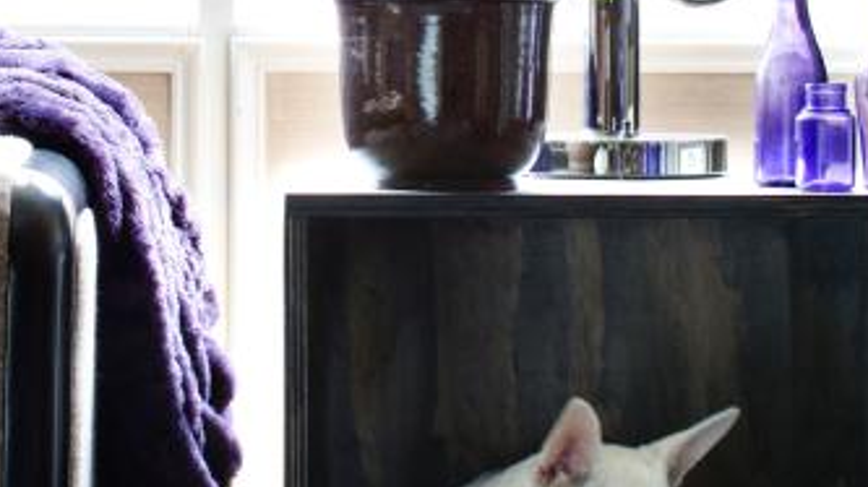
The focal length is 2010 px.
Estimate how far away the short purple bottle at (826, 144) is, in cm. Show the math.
Edges: (827, 81), (826, 192)
Actual size ≈ 9.8 cm
Size in the image = √((827 − 826)² + (192 − 81)²) = 111 px
Distance = focal length × actual size ÷ size in the image = 2010 × 9.8 ÷ 111 = 177.5 cm
